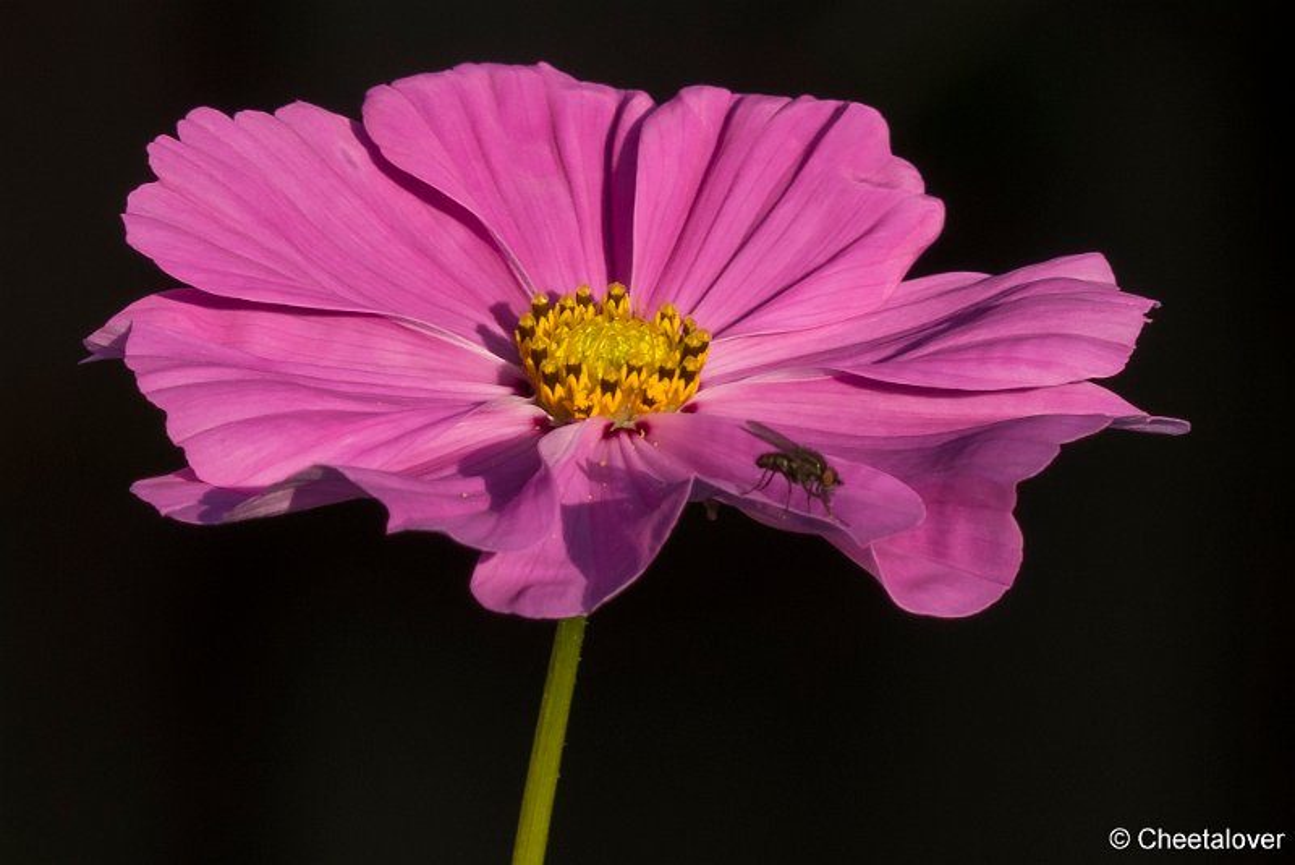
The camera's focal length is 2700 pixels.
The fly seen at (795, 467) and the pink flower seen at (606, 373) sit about 2.6 cm from each other.
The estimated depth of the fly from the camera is 15.9 cm.
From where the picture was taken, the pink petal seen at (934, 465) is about 16.3 cm away.
